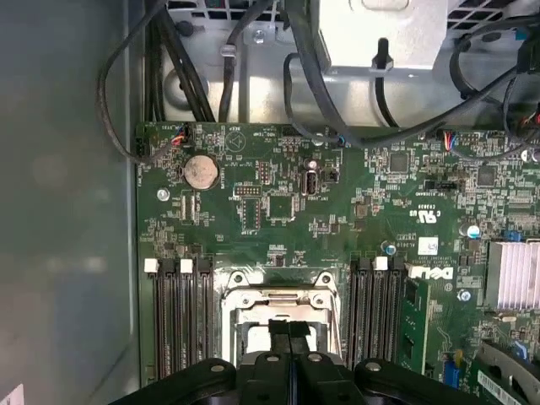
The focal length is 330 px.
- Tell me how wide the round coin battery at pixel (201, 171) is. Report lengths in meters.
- About 0.021 meters
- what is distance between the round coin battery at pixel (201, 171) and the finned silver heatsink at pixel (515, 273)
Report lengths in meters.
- About 0.207 meters
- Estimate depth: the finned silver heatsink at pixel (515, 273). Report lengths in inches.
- About 8.2 inches
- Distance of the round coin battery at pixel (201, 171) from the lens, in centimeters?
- About 20.0 centimeters
